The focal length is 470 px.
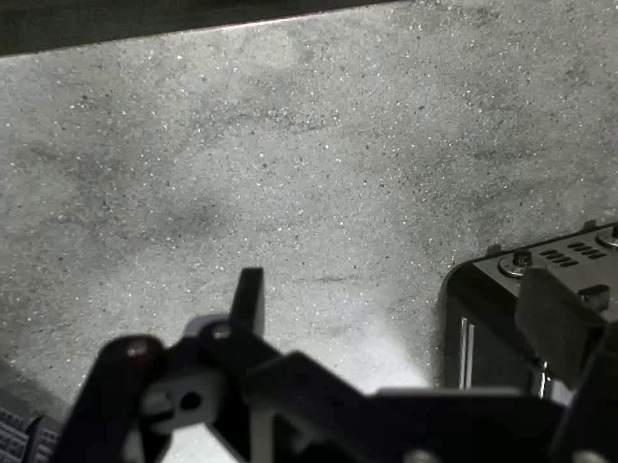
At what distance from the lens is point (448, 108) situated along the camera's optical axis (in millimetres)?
492

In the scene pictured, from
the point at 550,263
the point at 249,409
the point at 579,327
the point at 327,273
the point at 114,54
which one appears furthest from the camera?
the point at 550,263

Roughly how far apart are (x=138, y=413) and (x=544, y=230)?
0.609 metres

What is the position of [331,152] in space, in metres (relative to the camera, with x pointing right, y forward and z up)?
(0.023, 0.472, 0.079)

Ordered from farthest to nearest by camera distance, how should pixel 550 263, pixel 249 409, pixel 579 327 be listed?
pixel 550 263 → pixel 579 327 → pixel 249 409

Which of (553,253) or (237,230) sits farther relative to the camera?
(553,253)

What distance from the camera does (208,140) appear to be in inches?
17.04

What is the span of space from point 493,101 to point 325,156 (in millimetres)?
192

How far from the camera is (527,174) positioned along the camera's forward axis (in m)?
0.557

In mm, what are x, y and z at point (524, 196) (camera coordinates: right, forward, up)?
(258, 569, 42)

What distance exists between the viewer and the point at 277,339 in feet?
1.789

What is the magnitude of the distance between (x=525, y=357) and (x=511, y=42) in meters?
0.322

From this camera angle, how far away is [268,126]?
444 millimetres

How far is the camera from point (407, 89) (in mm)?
471

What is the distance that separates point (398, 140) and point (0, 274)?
0.401m

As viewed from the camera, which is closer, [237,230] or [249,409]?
[249,409]

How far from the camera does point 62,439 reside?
0.267 feet

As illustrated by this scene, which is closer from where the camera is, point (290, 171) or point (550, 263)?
point (290, 171)

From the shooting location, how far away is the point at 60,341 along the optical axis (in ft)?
1.532

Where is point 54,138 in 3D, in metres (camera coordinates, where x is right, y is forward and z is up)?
(-0.214, 0.395, 0.078)

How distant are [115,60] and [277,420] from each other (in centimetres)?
37.4

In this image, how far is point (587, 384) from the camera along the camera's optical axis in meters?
0.090

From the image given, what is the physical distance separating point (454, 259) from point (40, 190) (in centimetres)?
44.9
